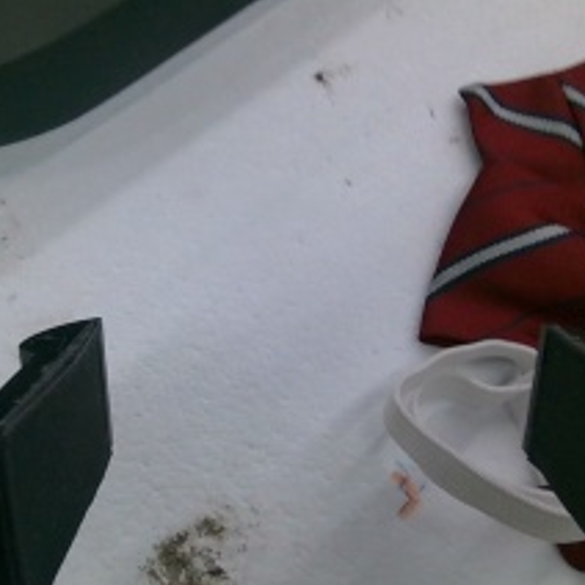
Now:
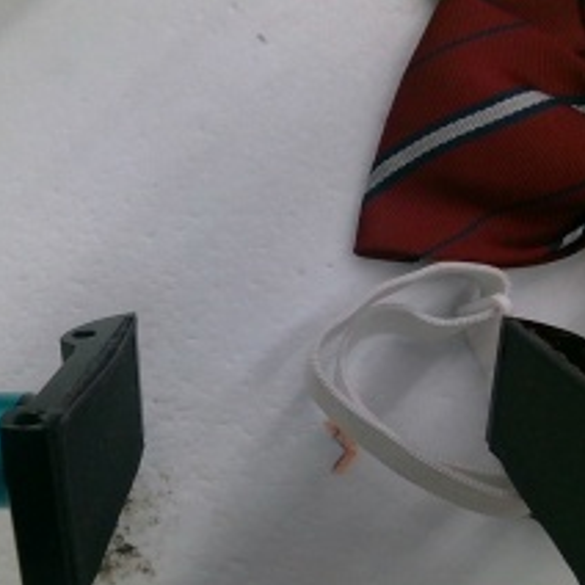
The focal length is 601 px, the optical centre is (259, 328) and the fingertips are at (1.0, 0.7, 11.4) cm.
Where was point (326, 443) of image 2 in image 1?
[393, 491]
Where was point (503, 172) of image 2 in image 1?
[537, 281]
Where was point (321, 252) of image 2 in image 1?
[391, 338]
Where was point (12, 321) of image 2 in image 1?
[138, 375]
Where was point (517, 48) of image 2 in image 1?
[543, 197]
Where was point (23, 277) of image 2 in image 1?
[150, 341]
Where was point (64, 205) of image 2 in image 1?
[189, 290]
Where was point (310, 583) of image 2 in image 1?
out of view
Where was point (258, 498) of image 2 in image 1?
[333, 534]
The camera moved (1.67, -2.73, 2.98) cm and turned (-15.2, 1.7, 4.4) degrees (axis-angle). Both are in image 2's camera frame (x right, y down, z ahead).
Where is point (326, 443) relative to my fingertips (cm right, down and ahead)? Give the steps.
Same point in image 1: (393, 491)
Lens distortion: small
Corrected for the turn = (393, 491) rotated by (15.2, -1.7, -4.4) degrees = (376, 318)
Disparity in y = 318 - 443 = -125 px
Pixels from centre = 318 - 328 = -10 px
Depth = (focal length * move down - pixels from centre * move ahead) / disparity = (601 * (-2.73) - (-10) * 2.98) / (-125) = (-1640.73 - (-29.8)) / (-125) = -1610.93 / (-125) = 12.9 cm
Right of the camera = (x - centre x) * depth / focal length = (326 - 259) * 12.9 / 601 = 1.4 cm
Down from the camera = (y - centre y) * depth / focal length = (443 - 328) * 12.9 / 601 = 2.5 cm
From the fingertips = (right, down, depth) - fingertips = (1.4, 2.5, 12.9) - (1.0, 0.7, 11.4) = (0.4, 1.8, 1.5) cm
Would the fingertips close on that exact spot? no
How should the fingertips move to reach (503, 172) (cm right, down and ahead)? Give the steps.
Same point in image 1: (537, 281)
Lens distortion: small
Corrected for the turn = (537, 281) rotated by (15.2, -1.7, -4.4) degrees = (521, 93)
Disparity in y = 93 - 172 = -79 px
Pixels from centre = 93 - 328 = -235 px
Depth = (focal length * move down - pixels from centre * move ahead) / disparity = (601 * (-2.73) - (-235) * 2.98) / (-79) = (-1640.73 - (-700.3)) / (-79) = -940.43 / (-79) = 11.9 cm
Right of the camera = (x - centre x) * depth / focal length = (503 - 259) * 11.9 / 601 = 4.8 cm
Down from the camera = (y - centre y) * depth / focal length = (172 - 328) * 11.9 / 601 = -3.1 cm
From the fingertips = (right, down, depth) - fingertips = (4.8, -3.1, 11.9) - (1.0, 0.7, 11.4) = (3.8, -3.8, 0.5) cm
Would the fingertips close on that exact spot? no
